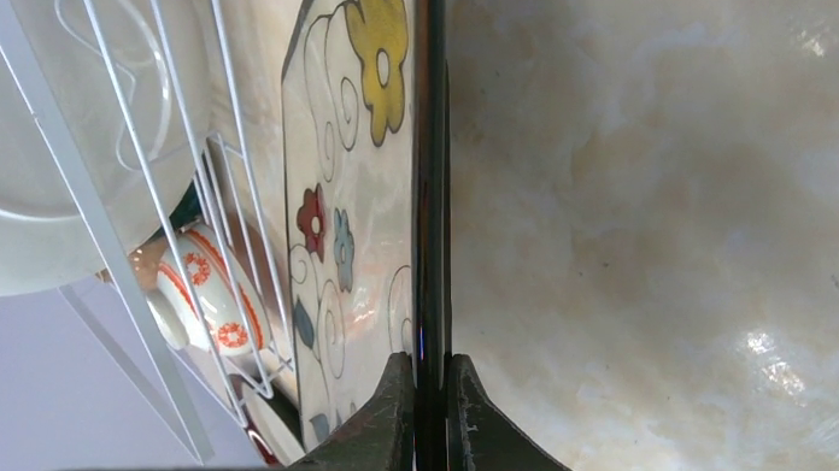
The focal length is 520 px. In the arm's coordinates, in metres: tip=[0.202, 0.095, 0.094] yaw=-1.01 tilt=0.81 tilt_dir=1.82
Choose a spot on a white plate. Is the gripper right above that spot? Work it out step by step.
White plate: pixel (16, 242)
Spot straight below the gripper: (590, 253)
Error right in the image ≈ -0.203 m
Error up in the image ≈ -0.020 m, after correcting for the viewing angle (in raw pixels, the point is above the landing spot)
Image right, in the arm's axes = (cos(yaw), sin(yaw)) = (cos(-1.01), sin(-1.01)) = (0.532, -0.847)
Image up, in the arm's axes = (-sin(yaw), cos(yaw)) = (0.847, 0.532)
Move = error right · image right + error up · image up = -0.203 · (0.532, -0.847) + (-0.020) · (0.847, 0.532) = (-0.125, 0.161) m
Goal = tip + move = (0.202, 0.095) + (-0.125, 0.161) = (0.077, 0.256) m
Length of the move = √((-0.125)² + 0.161²) = 0.204 m
Lined up (within 0.02 m)? 0.204 ≥ 0.02, so no
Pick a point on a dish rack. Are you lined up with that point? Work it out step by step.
Dish rack: pixel (43, 105)
Spot straight below the gripper: (590, 253)
Error right in the image ≈ -0.189 m
Error up in the image ≈ 0.037 m
Image right, in the arm's axes = (cos(yaw), sin(yaw)) = (cos(-1.01), sin(-1.01)) = (0.532, -0.847)
Image up, in the arm's axes = (-sin(yaw), cos(yaw)) = (0.847, 0.532)
Move = error right · image right + error up · image up = -0.189 · (0.532, -0.847) + 0.037 · (0.847, 0.532) = (-0.069, 0.180) m
Goal = tip + move = (0.202, 0.095) + (-0.069, 0.180) = (0.133, 0.275) m
Length of the move = √((-0.069)² + 0.180²) = 0.193 m
Lined up (within 0.02 m)? 0.193 ≥ 0.02, so no
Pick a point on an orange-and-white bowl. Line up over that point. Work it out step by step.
Orange-and-white bowl: pixel (222, 300)
Spot straight below the gripper: (590, 253)
Error right in the image ≈ -0.241 m
Error up in the image ≈ -0.126 m
Image right, in the arm's axes = (cos(yaw), sin(yaw)) = (cos(-1.01), sin(-1.01)) = (0.532, -0.847)
Image up, in the arm's axes = (-sin(yaw), cos(yaw)) = (0.847, 0.532)
Move = error right · image right + error up · image up = -0.241 · (0.532, -0.847) + (-0.126) · (0.847, 0.532) = (-0.235, 0.137) m
Goal = tip + move = (0.202, 0.095) + (-0.235, 0.137) = (-0.033, 0.232) m
Length of the move = √((-0.235)² + 0.137²) = 0.272 m
Lined up to begin with (within 0.02 m)? 0.272 ≥ 0.02, so no
